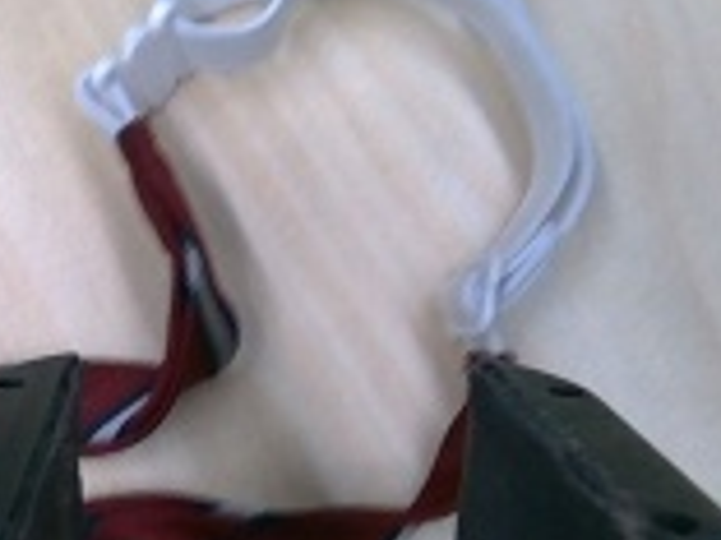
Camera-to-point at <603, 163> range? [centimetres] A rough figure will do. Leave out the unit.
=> 16
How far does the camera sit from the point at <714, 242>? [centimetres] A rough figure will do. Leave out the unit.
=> 16
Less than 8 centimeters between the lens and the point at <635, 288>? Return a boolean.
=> false
